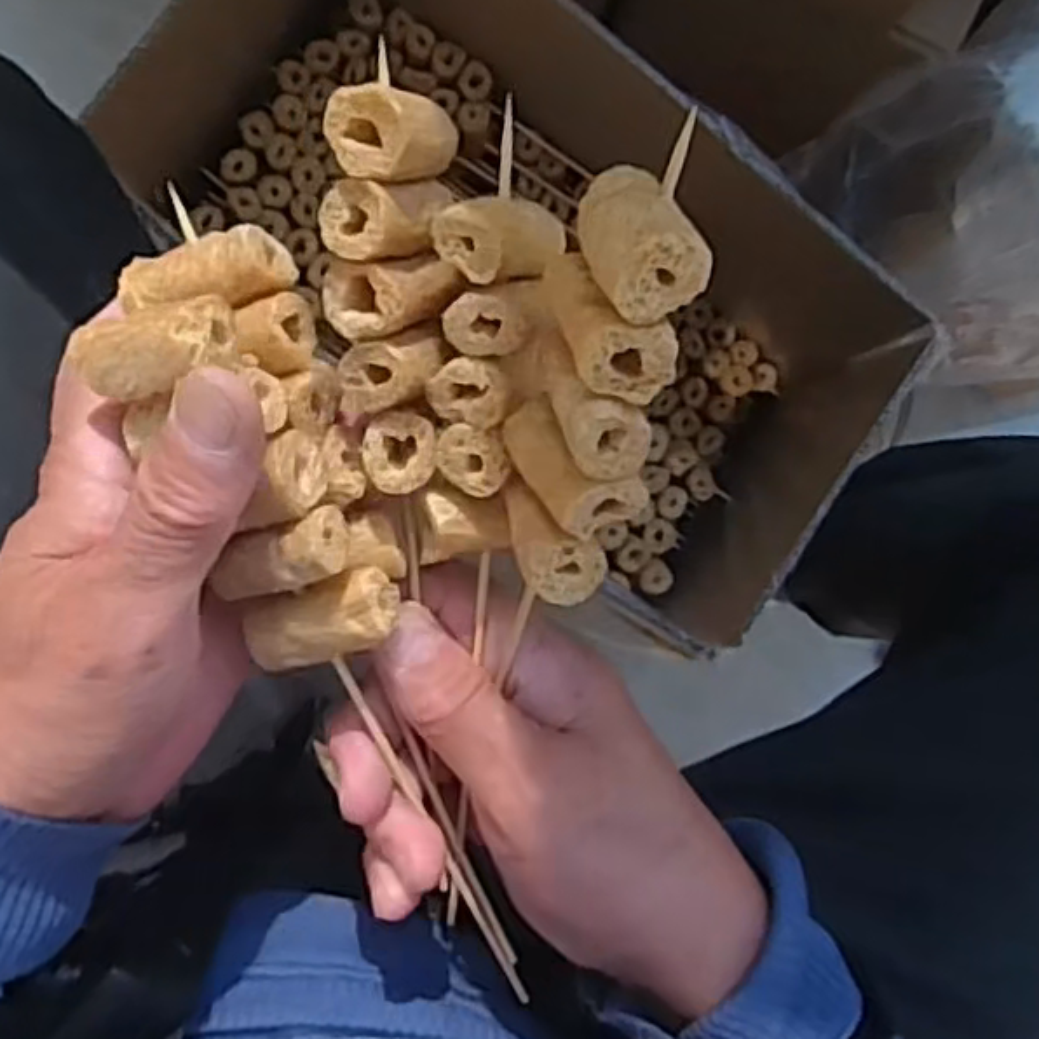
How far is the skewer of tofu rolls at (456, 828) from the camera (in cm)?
28.4
